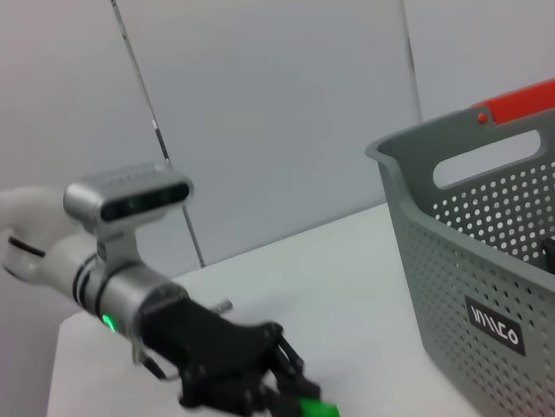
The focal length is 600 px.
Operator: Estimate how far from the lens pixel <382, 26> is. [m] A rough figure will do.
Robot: 0.87 m.
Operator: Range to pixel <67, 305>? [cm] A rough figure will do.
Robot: 87 cm.
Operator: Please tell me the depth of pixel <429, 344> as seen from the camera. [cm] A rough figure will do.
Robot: 52 cm.
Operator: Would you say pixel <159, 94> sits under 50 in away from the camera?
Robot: Yes.
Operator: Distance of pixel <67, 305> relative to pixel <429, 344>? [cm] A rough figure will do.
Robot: 56 cm.
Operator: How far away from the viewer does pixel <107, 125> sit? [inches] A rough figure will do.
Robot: 32 in.
